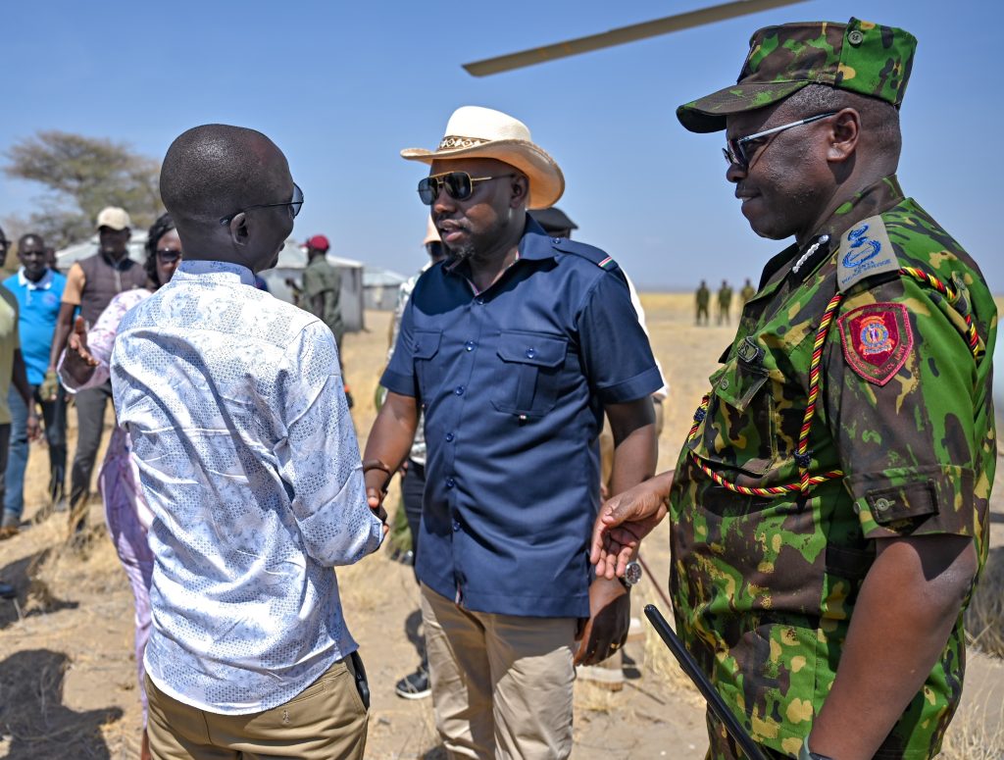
The distance between the lens and the short-sleeved sleeve cuff at (x=916, y=502) is 1.45 meters.
Of the khaki trousers at (x=265, y=730) and the wide-brim straw hat at (x=497, y=145), the one farther from the camera is the wide-brim straw hat.
The distance separating the wide-brim straw hat at (x=497, y=145) and the short-sleeved sleeve cuff at (x=916, y=502) is roughly 1.27 meters.
In this image, the depth of the gold braided cord on shoulder at (x=813, y=399) is roughly 1.56 meters.
